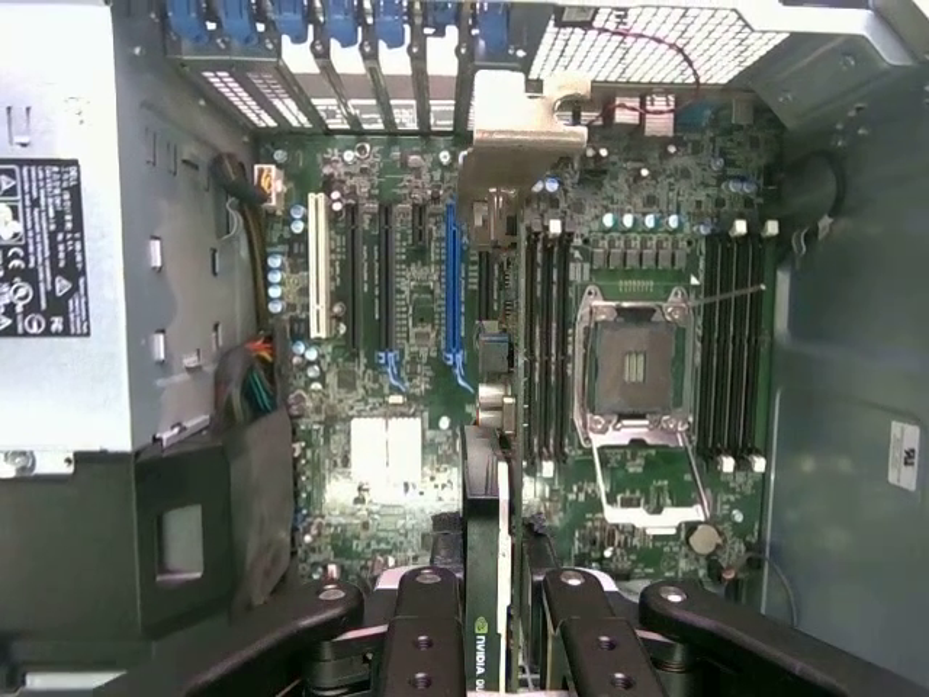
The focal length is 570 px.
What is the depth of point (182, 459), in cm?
23.0
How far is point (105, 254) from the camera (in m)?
0.208
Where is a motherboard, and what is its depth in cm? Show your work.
Location: (636, 276)
Endpoints: (290, 366), (769, 338)
Size in pixels = √((769 - 290)² + (366 - 338)²) = 480 px
Physical size ≈ 30.7 cm
Depth = focal length · physical size / size in pixels = 570 · 30.7 / 480 = 36.5 cm
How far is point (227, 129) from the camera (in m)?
0.307
